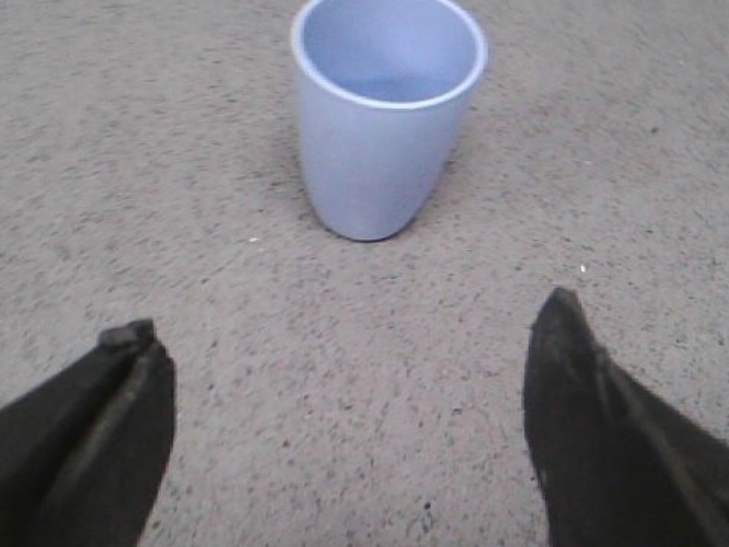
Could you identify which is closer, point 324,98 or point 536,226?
point 324,98

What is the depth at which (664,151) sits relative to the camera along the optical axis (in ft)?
1.374

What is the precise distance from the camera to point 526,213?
1.263ft

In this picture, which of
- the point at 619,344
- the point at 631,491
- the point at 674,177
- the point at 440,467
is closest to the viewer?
the point at 631,491

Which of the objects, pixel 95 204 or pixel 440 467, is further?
pixel 95 204

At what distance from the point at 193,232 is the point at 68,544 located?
0.934ft

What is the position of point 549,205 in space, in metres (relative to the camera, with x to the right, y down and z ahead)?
(0.098, -0.036, 0.389)

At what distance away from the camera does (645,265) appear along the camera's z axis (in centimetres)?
37.2

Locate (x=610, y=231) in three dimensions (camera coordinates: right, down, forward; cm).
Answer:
(12.8, -2.2, 38.3)

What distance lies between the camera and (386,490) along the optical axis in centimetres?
30.1

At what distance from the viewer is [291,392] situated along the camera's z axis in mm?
319

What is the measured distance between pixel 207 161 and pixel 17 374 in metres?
0.138

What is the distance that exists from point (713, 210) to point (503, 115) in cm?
12.4

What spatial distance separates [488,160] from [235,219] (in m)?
0.142

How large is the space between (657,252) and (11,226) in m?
0.318

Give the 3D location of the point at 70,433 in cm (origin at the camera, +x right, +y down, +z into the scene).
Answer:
(-3.2, 1.7, 8.3)

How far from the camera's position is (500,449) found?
1.030ft

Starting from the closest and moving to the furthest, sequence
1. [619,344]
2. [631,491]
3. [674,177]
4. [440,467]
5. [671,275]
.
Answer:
[631,491]
[440,467]
[619,344]
[671,275]
[674,177]

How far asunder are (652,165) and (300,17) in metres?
0.227

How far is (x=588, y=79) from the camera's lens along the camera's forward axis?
1.472ft

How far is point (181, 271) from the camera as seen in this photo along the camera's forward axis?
347mm

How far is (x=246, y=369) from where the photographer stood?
32.3cm

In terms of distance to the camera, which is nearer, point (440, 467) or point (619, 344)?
point (440, 467)
